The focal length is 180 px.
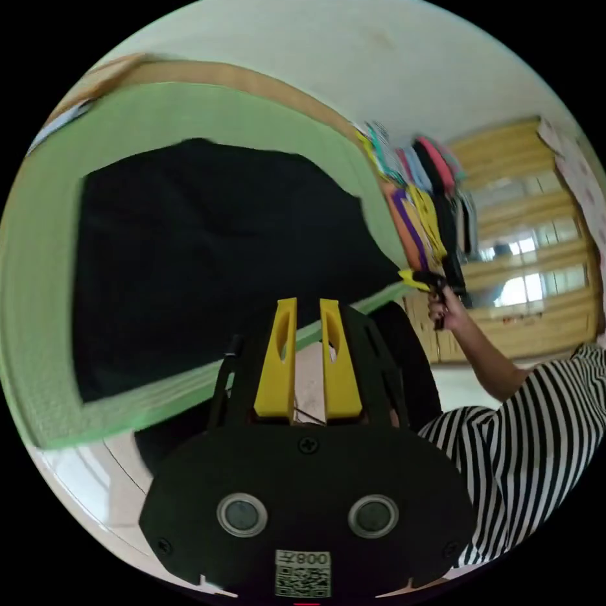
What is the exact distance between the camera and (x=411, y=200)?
67.5cm

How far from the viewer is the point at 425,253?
681mm

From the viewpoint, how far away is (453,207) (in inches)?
34.08

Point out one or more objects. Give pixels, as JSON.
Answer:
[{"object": "black short sleeve", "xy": [209, 263]}]

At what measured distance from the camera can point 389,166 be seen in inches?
30.12

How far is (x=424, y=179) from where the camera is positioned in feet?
3.099
